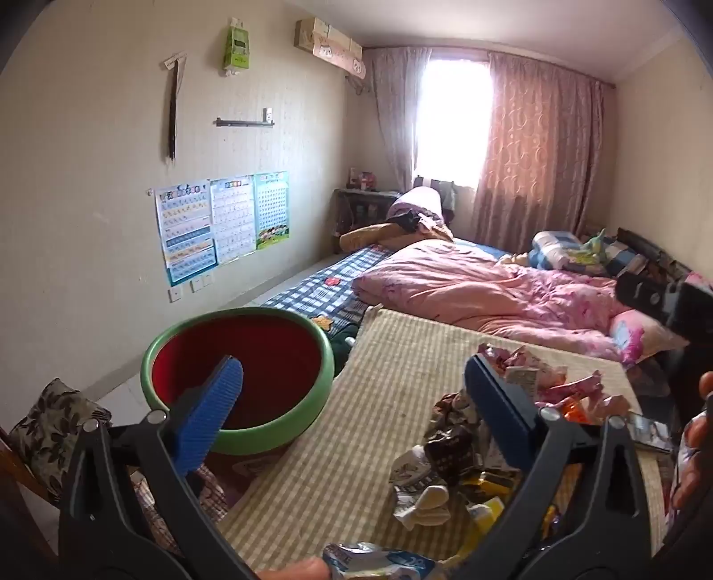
Seen from the camera, point (198,72) lies at a depth of 3 feet.
Along the camera's viewing axis, point (338,204) is 10 feet out.
Point (311,167) lies at roughly 8 feet from the camera.
The distance of point (198,72) from point (235,305) is about 5 feet.
Comparing point (235,305) and point (305,478), the more distant object is point (235,305).
Seen from the camera, point (199,235) lies at a depth of 5 feet.
